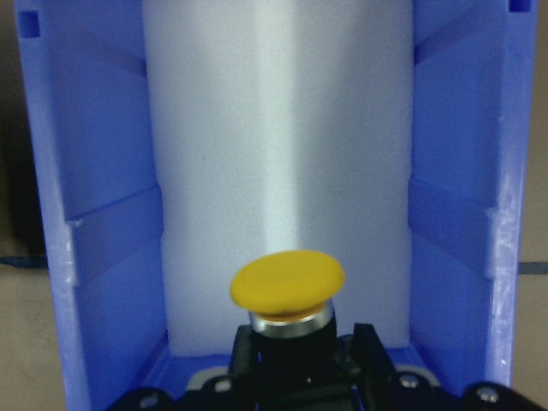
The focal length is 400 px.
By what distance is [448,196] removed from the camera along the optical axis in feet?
0.682

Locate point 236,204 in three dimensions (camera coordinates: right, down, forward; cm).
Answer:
(-2.7, -0.1, 27.2)

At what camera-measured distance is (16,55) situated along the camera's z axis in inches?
11.50

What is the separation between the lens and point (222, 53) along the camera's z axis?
257 millimetres

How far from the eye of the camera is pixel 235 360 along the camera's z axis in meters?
0.129

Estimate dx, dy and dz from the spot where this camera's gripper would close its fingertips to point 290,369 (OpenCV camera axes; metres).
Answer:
(-0.007, -0.004, -0.029)

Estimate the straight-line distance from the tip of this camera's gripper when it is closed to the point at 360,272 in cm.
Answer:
12.6

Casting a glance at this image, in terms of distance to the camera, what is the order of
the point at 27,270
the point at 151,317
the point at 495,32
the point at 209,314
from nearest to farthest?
the point at 495,32
the point at 151,317
the point at 209,314
the point at 27,270

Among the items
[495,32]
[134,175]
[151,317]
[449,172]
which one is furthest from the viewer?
[151,317]

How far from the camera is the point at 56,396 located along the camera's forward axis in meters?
0.338

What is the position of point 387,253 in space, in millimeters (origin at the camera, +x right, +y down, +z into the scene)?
(77, 33, 273)

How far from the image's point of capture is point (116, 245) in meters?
0.210

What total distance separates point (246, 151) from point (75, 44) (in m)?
0.119

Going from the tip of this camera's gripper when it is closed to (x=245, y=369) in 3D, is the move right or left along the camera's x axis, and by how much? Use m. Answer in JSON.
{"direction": "left", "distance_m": 0.021}

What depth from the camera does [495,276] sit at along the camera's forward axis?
169mm

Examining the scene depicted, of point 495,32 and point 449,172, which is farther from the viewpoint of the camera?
point 449,172

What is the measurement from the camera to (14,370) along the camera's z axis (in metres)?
0.336

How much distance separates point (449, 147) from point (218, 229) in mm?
154

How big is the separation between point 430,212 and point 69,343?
0.198m

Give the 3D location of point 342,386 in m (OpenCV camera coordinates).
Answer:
(0.021, 0.057, 0.126)

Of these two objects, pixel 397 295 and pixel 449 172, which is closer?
pixel 449 172

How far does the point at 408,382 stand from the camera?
0.364 feet

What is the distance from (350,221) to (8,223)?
10.48 inches

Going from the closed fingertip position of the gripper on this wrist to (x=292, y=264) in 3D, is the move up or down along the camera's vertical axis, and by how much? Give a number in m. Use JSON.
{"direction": "up", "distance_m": 0.035}

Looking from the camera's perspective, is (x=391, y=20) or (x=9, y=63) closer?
(x=391, y=20)

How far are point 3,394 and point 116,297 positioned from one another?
0.229m

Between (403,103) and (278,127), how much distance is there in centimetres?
8.2
